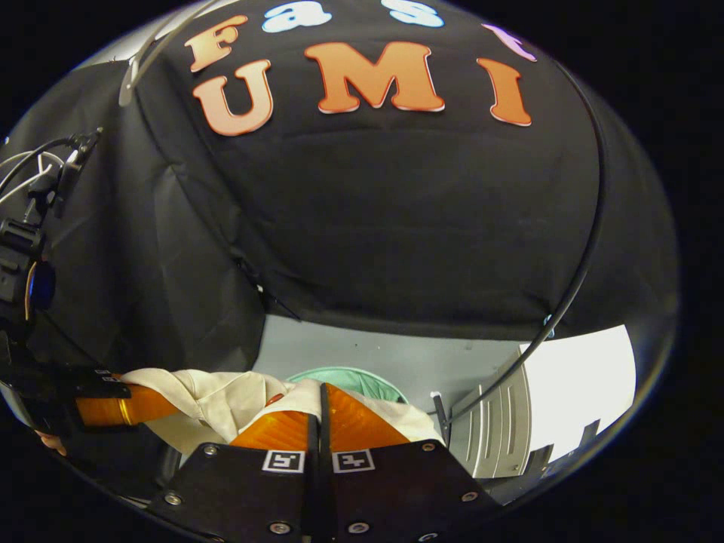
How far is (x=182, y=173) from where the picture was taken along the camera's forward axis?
643 mm

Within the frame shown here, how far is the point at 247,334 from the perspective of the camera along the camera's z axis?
1060mm

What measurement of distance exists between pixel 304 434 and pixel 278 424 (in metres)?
0.015

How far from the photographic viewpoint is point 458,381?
3.229 feet

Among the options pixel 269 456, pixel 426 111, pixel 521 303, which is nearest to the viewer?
pixel 269 456

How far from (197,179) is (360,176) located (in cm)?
59.6

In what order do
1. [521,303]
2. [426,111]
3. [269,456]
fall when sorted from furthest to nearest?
[521,303] > [426,111] > [269,456]

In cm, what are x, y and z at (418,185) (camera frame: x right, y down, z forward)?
(18.8, -30.3, 70.1)

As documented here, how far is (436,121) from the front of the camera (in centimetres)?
55.5

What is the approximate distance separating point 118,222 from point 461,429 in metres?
1.520

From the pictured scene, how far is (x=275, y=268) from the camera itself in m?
0.988

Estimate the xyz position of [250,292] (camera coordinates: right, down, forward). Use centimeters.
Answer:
(-54.2, 11.5, 108.2)

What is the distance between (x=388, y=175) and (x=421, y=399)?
1.034m

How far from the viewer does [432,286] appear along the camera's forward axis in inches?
37.78

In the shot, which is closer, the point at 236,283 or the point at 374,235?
the point at 374,235

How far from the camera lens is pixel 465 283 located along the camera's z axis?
92.3 centimetres

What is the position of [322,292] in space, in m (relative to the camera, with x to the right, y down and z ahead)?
(-0.179, 0.111, 1.083)

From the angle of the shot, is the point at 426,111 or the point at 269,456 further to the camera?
the point at 426,111

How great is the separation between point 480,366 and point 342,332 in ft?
2.454

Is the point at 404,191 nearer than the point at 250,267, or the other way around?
the point at 404,191

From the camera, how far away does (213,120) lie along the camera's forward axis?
556 millimetres

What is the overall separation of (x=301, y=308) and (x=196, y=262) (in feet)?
1.849

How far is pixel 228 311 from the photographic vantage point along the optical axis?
96.0 cm
